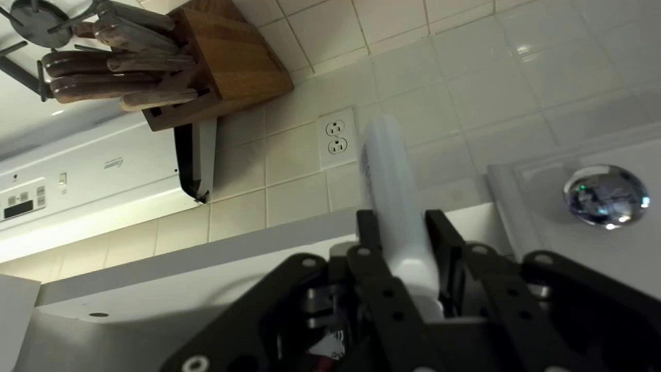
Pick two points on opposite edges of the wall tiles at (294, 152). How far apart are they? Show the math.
True size: about 9.8 cm
Edges: (266, 161), (317, 146)
Size in pixels = sqrt((317 - 266)^2 + (161 - 146)^2) = 53 px
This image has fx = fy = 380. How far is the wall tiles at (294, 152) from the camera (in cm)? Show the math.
Depth = focal length * true size / size in pixels = 380 * 9.8 / 53 = 70.3 cm
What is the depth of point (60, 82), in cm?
35.9
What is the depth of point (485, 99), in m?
0.606
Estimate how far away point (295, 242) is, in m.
0.250
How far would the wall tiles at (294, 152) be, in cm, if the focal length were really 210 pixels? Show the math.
Depth = focal length * true size / size in pixels = 210 * 9.8 / 53 = 38.8 cm
